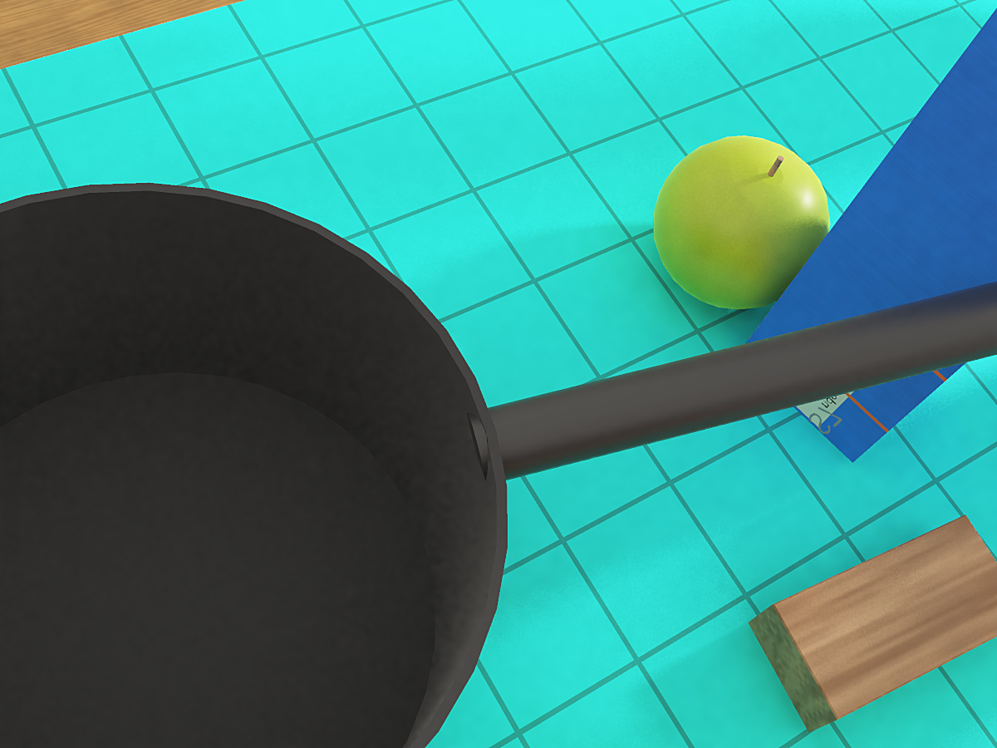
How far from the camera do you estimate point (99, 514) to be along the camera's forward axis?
0.400 meters

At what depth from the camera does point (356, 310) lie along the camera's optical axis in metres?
0.361

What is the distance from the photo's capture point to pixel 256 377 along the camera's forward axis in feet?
1.409

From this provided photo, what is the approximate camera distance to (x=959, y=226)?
361 millimetres

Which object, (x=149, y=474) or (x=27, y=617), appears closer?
(x=27, y=617)

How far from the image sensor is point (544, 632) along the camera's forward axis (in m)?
0.412

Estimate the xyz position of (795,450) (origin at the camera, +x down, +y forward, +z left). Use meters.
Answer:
(0.032, 0.467, -0.124)

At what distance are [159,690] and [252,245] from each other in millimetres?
152

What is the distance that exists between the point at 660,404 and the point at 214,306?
0.163 m

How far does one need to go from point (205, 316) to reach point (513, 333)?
132 mm

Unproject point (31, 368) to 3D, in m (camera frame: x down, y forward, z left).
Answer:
(-0.002, 0.394, 0.164)

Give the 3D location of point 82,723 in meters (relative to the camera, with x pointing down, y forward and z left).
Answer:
(0.114, 0.367, 0.136)

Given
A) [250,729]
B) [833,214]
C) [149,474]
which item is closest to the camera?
[250,729]

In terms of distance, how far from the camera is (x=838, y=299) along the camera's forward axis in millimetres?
420

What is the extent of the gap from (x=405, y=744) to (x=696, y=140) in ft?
1.023

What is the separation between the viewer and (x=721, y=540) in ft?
1.450

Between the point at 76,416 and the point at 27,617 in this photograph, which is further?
the point at 76,416

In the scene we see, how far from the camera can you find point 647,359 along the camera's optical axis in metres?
0.475

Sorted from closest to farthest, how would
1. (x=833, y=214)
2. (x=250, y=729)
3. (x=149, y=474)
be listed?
(x=250, y=729) < (x=149, y=474) < (x=833, y=214)

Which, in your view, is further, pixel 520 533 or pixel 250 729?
pixel 520 533

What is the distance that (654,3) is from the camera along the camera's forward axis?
1.892 ft

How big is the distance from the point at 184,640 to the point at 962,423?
334 millimetres

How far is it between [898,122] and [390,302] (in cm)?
34.2
